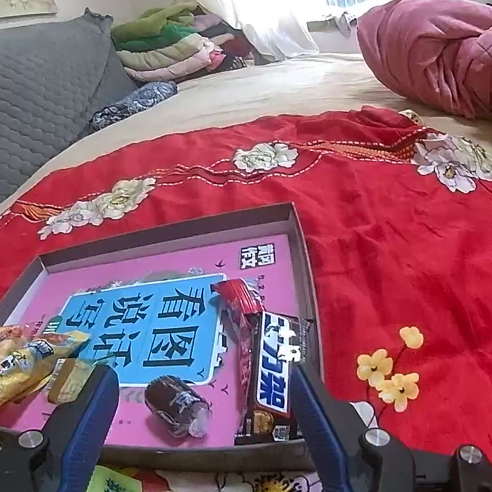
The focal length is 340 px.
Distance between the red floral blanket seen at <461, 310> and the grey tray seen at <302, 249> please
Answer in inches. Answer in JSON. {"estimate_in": 5.1}
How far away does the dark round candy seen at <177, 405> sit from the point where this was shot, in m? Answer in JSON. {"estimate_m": 0.172}
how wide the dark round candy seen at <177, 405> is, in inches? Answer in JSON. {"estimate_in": 0.9}
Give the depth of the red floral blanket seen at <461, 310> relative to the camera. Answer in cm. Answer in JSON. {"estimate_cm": 19.2}
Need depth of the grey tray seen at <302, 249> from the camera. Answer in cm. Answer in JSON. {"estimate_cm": 24.9}
